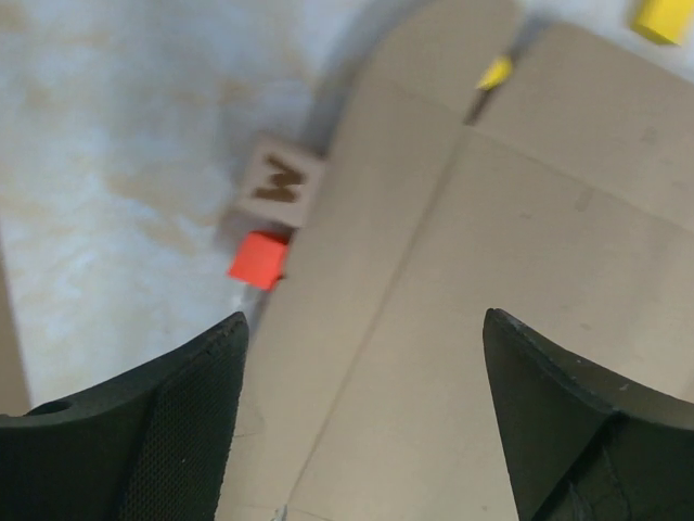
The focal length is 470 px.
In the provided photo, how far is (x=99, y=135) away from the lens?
0.673ft

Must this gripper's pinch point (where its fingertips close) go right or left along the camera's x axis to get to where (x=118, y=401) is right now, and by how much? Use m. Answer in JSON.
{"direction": "left", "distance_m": 0.046}

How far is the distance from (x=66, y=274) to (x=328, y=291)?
0.125m

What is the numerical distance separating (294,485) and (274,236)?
0.170m

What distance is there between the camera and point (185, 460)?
97 millimetres

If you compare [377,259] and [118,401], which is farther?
[377,259]

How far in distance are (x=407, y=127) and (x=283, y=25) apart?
0.072 metres

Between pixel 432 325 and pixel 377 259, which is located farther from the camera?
pixel 432 325

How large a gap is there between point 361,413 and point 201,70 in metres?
0.207

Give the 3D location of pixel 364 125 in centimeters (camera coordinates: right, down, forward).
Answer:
(0.9, -6.4, 22.4)

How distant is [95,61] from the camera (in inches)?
7.67

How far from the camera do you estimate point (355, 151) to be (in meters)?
0.228

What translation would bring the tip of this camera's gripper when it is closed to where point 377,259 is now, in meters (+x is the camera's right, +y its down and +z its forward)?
(0.010, -0.020, 0.102)

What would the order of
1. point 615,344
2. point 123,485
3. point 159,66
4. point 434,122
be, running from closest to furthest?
point 123,485 → point 159,66 → point 434,122 → point 615,344

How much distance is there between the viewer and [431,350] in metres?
0.280

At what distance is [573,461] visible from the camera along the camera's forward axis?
8.1 centimetres

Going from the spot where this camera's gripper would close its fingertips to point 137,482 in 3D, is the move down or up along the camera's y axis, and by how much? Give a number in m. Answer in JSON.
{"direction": "down", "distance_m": 0.017}

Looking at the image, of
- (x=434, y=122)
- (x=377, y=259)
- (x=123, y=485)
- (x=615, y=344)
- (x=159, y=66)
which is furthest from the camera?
(x=615, y=344)

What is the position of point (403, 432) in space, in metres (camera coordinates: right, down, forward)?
(0.037, 0.111, 0.300)

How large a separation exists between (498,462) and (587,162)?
213mm

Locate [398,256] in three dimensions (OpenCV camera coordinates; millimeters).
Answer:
(28, -2, 253)

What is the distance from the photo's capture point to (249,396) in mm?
268

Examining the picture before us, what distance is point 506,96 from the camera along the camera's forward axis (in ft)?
0.759

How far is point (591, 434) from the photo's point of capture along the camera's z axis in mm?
74

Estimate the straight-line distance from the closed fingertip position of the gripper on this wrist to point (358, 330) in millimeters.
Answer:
118

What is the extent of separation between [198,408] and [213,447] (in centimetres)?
1.6
